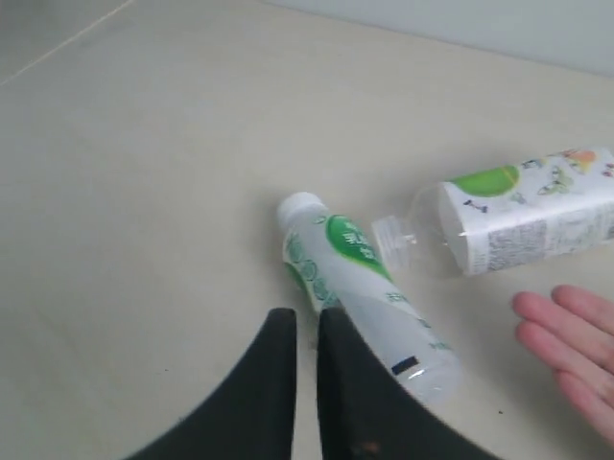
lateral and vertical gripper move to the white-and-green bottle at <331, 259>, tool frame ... Right 18 millimetres, down 69 millimetres
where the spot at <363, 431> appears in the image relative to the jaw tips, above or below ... Below
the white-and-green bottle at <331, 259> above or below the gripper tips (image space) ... Above
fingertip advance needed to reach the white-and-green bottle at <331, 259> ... 188 millimetres
